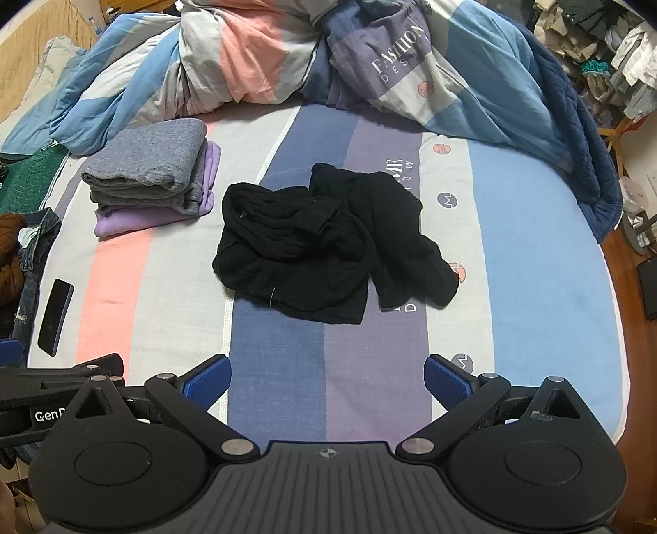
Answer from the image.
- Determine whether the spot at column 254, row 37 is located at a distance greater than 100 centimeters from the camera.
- nope
